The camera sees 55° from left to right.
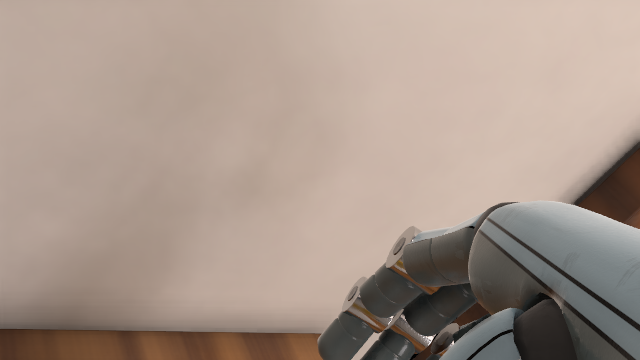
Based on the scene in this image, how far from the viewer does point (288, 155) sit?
34.6cm

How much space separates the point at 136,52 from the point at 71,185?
7.8 centimetres

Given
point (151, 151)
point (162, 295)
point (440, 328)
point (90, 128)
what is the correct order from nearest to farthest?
point (440, 328)
point (90, 128)
point (151, 151)
point (162, 295)

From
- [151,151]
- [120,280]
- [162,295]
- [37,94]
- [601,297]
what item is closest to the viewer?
[601,297]

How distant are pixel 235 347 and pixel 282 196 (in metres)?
0.139

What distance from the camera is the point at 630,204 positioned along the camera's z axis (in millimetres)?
520

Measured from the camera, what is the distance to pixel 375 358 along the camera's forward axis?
236mm

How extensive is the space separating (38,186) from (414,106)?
0.209 meters

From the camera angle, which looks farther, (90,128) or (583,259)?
(90,128)

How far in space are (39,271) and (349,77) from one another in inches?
7.65

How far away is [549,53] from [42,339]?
351 mm

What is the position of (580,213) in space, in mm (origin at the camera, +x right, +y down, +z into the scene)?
(54, 7, 126)

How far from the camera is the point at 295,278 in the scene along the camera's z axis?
441 millimetres

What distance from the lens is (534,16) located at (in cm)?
35.5

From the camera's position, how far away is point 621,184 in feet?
1.733

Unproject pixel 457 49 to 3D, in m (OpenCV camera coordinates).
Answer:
(0.078, -0.074, 0.346)

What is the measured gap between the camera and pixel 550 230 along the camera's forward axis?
0.388ft

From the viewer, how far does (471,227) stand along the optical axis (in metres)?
0.161

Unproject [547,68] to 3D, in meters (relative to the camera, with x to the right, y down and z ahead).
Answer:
(0.147, -0.072, 0.396)

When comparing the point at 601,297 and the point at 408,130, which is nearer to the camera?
the point at 601,297

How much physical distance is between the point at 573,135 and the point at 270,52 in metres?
0.285

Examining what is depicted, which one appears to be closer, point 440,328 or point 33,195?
point 440,328

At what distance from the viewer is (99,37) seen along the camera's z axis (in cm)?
24.8
